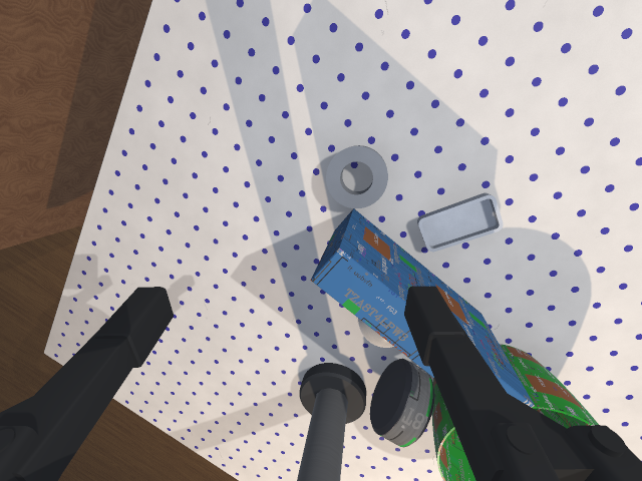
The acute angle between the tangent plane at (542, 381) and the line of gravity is 5 degrees.
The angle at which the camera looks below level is 68 degrees.
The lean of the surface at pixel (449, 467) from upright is 3 degrees.
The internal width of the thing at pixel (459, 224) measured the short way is 3 cm.
